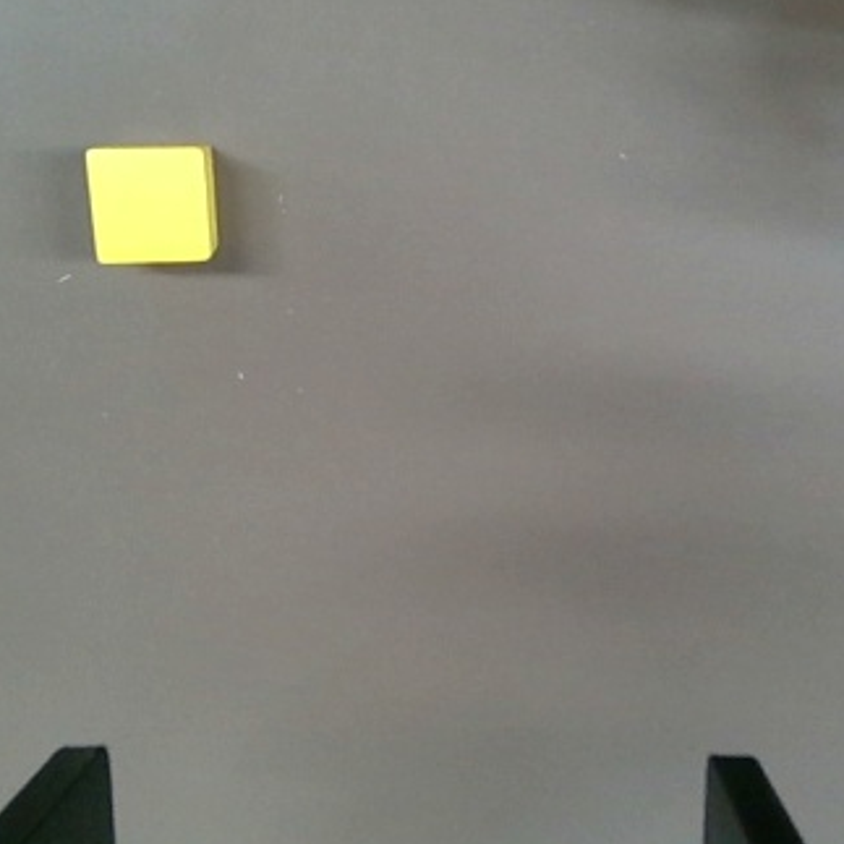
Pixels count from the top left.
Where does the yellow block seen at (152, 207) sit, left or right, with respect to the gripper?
left
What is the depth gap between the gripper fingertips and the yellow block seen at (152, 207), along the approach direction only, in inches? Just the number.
11.4
